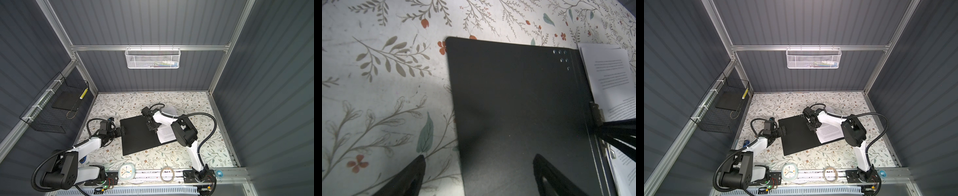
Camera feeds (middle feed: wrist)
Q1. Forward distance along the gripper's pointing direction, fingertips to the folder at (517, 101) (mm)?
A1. 72 millimetres

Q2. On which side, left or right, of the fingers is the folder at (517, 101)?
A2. right

